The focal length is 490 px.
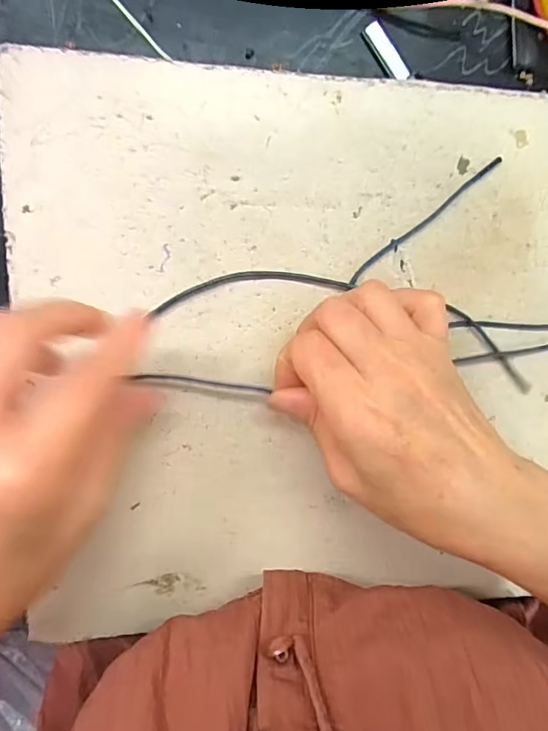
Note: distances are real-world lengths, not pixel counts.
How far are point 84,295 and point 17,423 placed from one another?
10.0 cm

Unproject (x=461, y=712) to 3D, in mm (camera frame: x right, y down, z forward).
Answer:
(65, 120, 170)

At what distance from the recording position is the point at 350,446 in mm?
199

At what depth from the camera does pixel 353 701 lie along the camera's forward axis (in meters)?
0.178

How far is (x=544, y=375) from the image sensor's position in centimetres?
29.3

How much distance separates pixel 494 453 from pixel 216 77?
0.217 m

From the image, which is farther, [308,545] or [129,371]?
[308,545]

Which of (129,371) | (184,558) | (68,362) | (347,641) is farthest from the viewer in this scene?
(184,558)

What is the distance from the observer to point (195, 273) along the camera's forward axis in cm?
25.0

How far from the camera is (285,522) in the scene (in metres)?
0.278

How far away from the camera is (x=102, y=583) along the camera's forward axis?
26.4 centimetres

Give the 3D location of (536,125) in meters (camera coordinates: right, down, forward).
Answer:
(0.144, -0.131, 0.268)

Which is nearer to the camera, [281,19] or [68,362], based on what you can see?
[68,362]

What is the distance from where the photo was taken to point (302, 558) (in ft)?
0.919

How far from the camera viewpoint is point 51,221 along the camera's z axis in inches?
9.27

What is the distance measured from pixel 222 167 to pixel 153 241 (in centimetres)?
5.1

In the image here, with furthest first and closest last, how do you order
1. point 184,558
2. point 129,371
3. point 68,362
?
point 184,558 > point 129,371 > point 68,362

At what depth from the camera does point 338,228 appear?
0.259m

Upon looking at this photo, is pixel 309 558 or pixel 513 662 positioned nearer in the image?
pixel 513 662

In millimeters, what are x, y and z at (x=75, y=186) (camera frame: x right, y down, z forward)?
(-95, -86, 234)

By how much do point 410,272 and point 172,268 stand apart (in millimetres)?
128

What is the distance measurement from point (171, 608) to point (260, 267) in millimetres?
193

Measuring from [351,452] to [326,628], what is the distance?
0.263 ft
